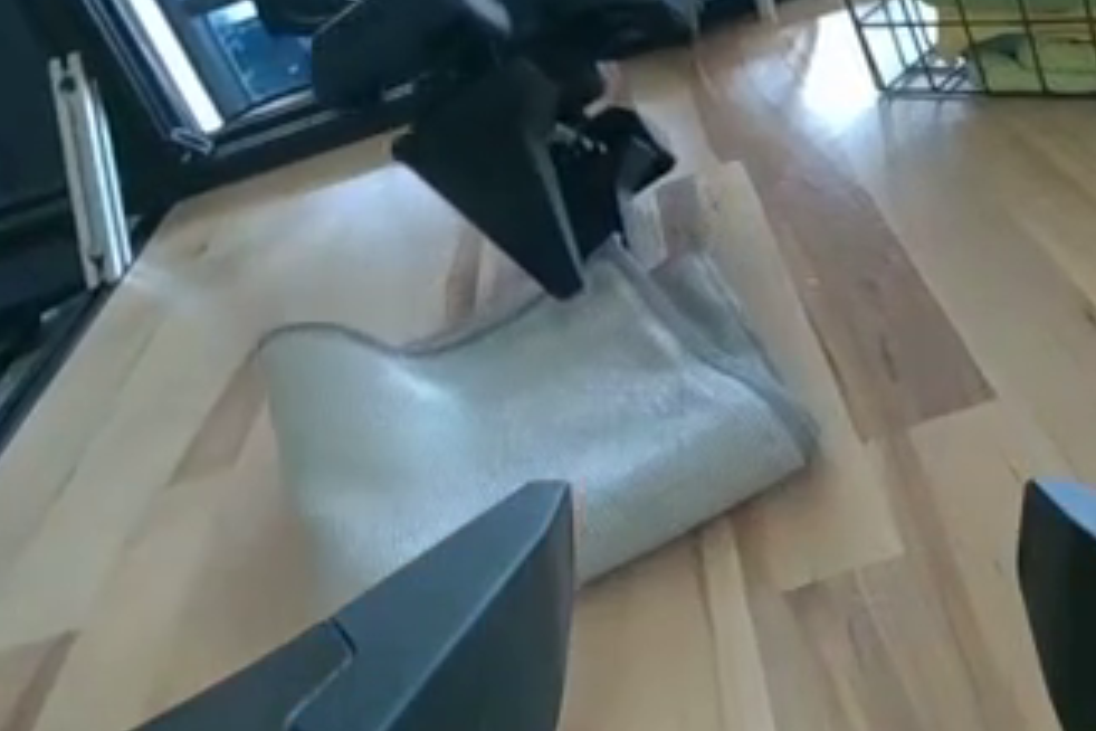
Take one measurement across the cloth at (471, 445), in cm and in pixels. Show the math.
Actual size: about 16.5 cm
Opposite edges: (291, 490), (772, 371)
Size in the image = sqrt((772 - 291)^2 + (490 - 371)^2) = 496 px
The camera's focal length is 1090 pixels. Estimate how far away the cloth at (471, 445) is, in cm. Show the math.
Distance = focal length * actual size / size in the image = 1090 * 16.5 / 496 = 36.3 cm
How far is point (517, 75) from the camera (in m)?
0.356
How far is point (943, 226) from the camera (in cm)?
42.5
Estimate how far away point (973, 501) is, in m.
0.297
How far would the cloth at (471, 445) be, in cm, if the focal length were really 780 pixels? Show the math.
Distance = focal length * actual size / size in the image = 780 * 16.5 / 496 = 25.9 cm
